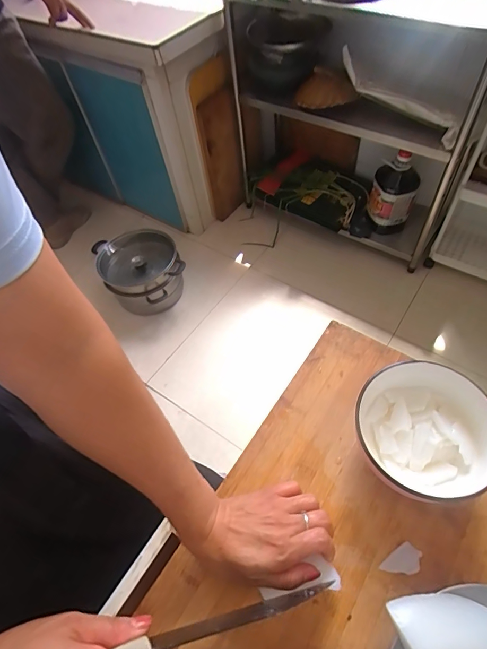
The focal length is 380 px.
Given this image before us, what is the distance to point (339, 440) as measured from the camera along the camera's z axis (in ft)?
1.47

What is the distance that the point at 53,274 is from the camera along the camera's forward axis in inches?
9.92

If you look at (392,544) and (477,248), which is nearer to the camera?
(392,544)

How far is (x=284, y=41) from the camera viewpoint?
3.670 ft

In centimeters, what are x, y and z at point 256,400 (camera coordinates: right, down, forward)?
(4.5, 25.0, 126.1)

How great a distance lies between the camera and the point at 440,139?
97.5cm

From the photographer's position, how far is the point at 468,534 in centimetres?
38.4

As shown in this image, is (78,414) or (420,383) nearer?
(78,414)

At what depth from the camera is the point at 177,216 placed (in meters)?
1.63

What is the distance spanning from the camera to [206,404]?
4.008 ft

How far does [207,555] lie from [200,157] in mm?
1370

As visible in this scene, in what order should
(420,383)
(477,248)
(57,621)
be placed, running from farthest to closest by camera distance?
(477,248) > (420,383) > (57,621)

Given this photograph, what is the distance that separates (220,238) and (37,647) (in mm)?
1515

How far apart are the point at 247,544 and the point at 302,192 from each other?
1335 mm

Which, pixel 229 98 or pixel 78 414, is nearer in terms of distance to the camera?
pixel 78 414

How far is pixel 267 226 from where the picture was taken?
5.362 ft

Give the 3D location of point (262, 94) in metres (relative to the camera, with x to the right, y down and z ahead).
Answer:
(0.063, -0.755, 1.225)

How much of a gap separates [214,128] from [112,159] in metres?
0.47

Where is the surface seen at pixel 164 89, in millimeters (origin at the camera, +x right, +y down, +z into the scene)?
(-244, -727, 1172)

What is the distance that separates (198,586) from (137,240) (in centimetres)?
124.0

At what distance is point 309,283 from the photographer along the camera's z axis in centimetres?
165.5

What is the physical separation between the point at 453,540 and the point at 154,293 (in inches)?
45.09

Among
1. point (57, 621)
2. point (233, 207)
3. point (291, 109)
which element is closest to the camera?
point (57, 621)
